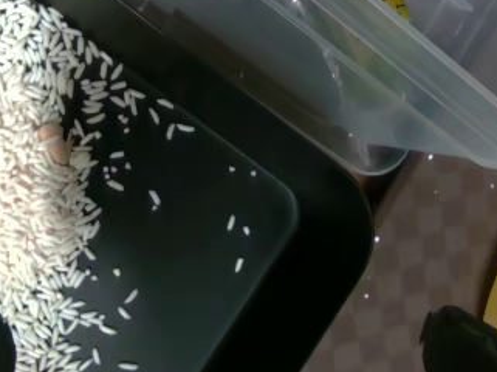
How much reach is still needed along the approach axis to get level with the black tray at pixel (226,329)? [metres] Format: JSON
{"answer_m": 0.082}
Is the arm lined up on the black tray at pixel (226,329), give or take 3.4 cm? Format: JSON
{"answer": false}
